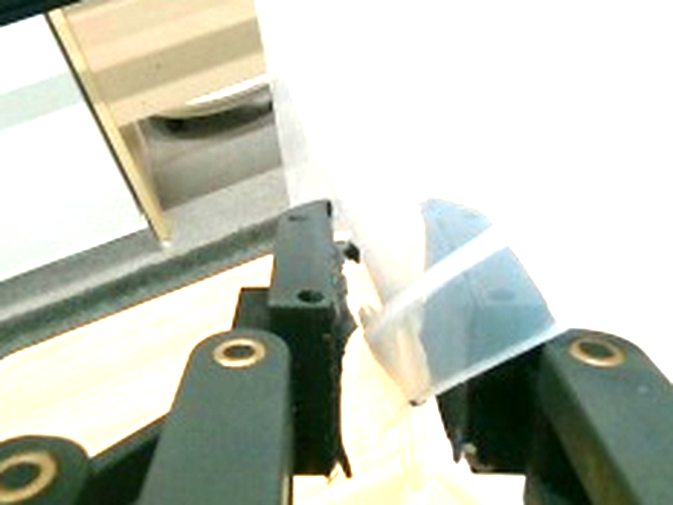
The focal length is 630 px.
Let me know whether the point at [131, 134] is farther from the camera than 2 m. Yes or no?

no

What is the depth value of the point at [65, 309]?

1.42 m

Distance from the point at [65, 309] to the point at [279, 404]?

1.49 m

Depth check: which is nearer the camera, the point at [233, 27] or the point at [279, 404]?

the point at [279, 404]

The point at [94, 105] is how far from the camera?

1.27 m

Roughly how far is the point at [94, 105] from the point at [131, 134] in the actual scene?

0.22 m

